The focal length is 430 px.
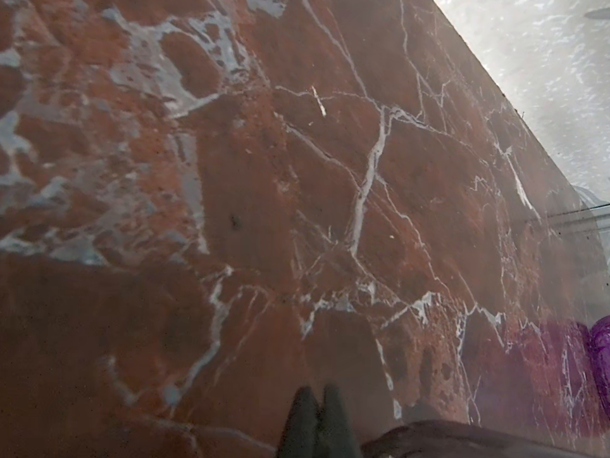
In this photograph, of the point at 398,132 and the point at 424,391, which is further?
the point at 398,132

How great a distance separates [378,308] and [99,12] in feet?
0.43

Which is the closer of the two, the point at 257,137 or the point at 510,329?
the point at 257,137

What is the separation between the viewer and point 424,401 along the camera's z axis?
18.1cm

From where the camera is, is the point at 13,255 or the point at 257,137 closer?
the point at 13,255

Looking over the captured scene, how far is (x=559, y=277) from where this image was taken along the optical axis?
1.334 feet

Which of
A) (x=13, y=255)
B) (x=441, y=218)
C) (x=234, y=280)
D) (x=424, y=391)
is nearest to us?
(x=13, y=255)

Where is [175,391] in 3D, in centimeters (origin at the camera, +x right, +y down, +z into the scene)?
(-2.9, 3.3, 10.2)

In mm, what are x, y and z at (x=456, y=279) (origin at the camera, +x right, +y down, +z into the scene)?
(81, 24, 228)

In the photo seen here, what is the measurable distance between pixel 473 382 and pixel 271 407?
0.14m

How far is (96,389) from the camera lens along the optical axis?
90 millimetres

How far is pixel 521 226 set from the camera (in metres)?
0.35

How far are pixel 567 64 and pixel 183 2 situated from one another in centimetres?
43.8

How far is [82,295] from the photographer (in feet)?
0.30

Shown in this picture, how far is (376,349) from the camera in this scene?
16.3cm

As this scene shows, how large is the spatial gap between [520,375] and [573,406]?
0.11 m

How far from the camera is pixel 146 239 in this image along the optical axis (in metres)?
0.10

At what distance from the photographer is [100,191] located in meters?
0.10

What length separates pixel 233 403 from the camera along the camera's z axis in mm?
113

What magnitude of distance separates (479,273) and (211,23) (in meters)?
0.20

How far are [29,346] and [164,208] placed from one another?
38mm

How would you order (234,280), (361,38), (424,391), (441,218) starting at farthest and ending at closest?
(441,218)
(361,38)
(424,391)
(234,280)

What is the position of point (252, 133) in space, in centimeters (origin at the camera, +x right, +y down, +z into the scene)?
(-1.7, -2.9, 13.5)
